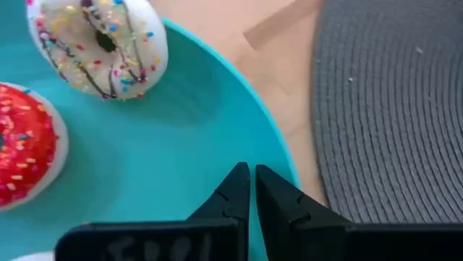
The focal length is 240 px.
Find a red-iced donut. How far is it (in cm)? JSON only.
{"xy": [26, 145], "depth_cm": 8.1}
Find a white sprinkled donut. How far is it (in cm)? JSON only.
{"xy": [101, 44], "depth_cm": 8.8}
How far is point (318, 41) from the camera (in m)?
0.14
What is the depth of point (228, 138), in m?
0.11
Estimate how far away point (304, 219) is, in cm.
6.0
